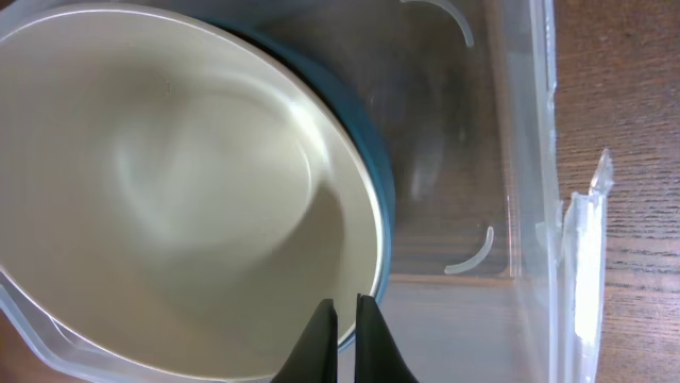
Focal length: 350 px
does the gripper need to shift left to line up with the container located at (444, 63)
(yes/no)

No

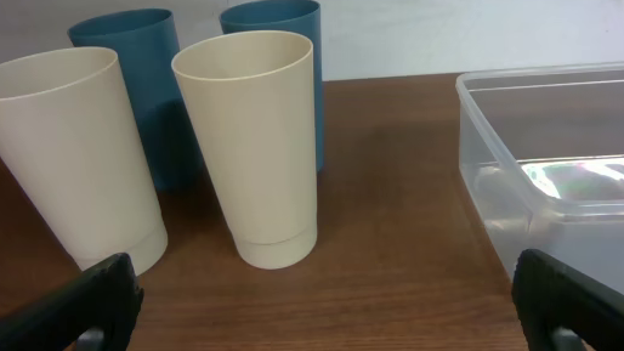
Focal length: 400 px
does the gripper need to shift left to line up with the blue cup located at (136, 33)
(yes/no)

Yes

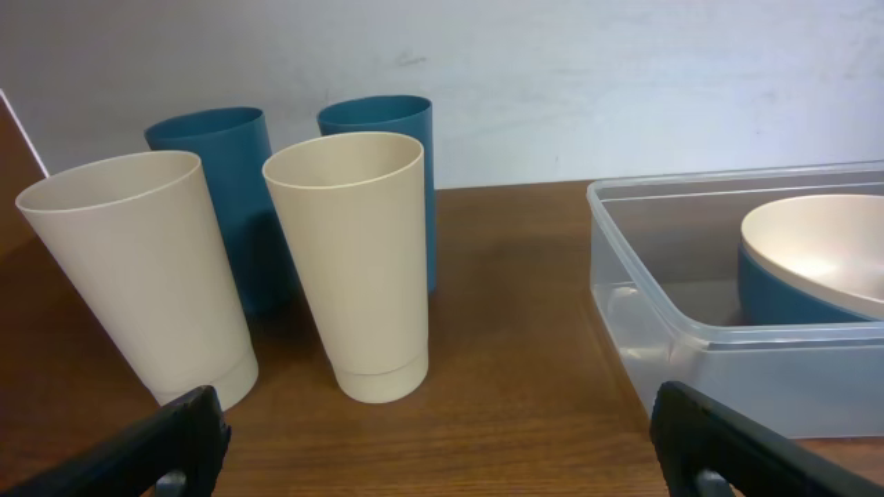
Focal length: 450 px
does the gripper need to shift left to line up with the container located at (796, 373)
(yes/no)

No

